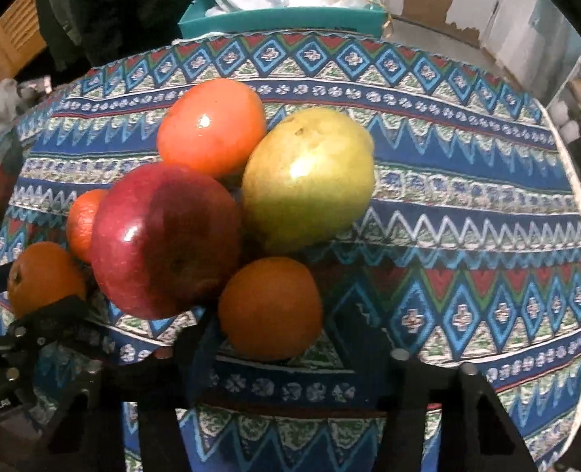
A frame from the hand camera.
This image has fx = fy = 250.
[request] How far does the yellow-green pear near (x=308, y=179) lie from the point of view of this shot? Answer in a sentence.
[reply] Looking through the camera, the yellow-green pear near (x=308, y=179) is about 9.4 centimeters away.
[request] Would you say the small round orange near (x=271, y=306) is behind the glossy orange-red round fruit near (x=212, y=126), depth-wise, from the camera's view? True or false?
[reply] false
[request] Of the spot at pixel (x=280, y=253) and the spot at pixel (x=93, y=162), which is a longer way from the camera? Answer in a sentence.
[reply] Of the spot at pixel (x=280, y=253) and the spot at pixel (x=93, y=162), the one farther from the camera is the spot at pixel (x=93, y=162).
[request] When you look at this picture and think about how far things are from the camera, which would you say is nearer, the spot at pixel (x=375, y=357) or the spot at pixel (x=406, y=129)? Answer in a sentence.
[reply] In the comparison between the spot at pixel (x=375, y=357) and the spot at pixel (x=406, y=129), the closer to the camera is the spot at pixel (x=375, y=357).
